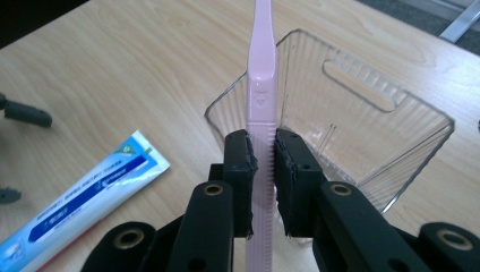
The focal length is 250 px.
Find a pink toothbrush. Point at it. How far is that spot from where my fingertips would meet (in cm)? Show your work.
Where the fingertips would meet: pixel (259, 150), depth ≈ 11.2 cm
Pink toothbrush: pixel (260, 102), depth ≈ 9.2 cm
Forward = object depth - fingertip depth = 9.2 - 11.2 = -2.0 cm
Right of the fingertips ≈ -0.1 cm
Down from the fingertips ≈ -1.9 cm
Straight-line distance = √(forward² + right² + down²) = √((-2.0)² + (-0.1)² + (-1.9)²) = 2.8 cm
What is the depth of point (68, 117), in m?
0.294
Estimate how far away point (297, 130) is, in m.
0.256
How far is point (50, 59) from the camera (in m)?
0.344
